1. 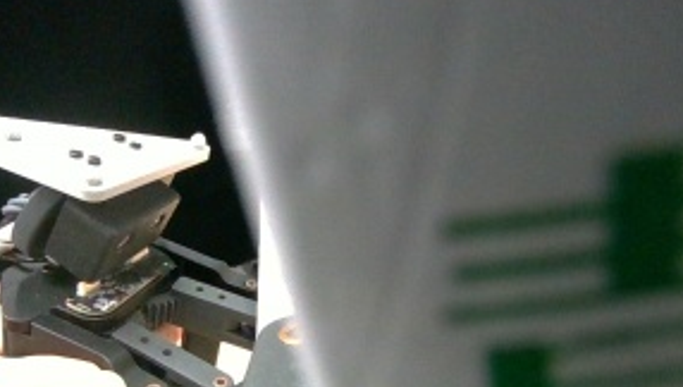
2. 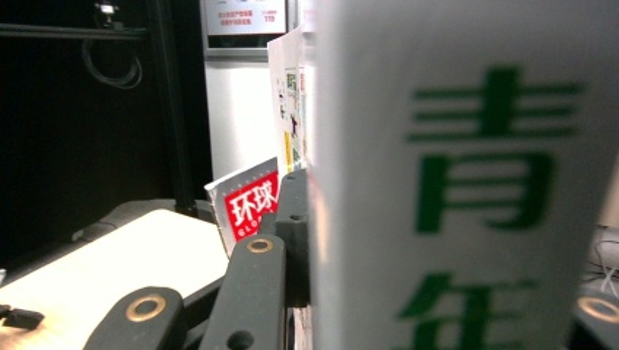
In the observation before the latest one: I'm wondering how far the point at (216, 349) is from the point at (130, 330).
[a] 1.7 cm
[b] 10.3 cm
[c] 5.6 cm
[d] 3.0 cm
c
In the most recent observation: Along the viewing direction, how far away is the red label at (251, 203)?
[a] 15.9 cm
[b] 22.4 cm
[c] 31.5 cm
c
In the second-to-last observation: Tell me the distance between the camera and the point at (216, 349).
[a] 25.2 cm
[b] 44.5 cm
a
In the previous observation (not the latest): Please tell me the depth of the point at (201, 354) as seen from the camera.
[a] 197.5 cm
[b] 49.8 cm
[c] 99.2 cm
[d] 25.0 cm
d
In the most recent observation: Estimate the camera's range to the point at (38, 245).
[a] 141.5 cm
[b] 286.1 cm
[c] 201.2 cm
a
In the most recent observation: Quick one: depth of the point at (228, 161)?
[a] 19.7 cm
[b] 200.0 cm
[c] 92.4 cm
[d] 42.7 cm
b
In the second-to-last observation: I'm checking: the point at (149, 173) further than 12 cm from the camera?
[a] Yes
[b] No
a
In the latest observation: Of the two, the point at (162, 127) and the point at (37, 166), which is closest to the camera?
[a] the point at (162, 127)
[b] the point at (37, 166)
b
